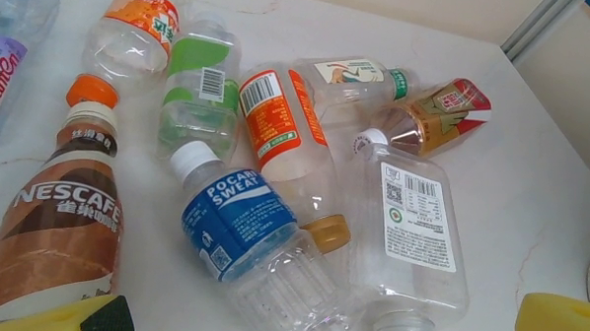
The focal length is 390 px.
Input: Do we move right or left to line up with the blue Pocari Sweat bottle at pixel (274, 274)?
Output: left
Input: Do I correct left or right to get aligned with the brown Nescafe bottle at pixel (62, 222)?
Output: left
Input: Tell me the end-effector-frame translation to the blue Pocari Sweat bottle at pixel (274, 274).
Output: 0.026 m left; 0.076 m down; 0.102 m forward
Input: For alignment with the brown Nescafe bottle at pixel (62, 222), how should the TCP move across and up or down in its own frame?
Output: 0.126 m left; 0.032 m down
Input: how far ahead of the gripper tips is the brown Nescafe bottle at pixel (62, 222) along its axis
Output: approx. 0.088 m
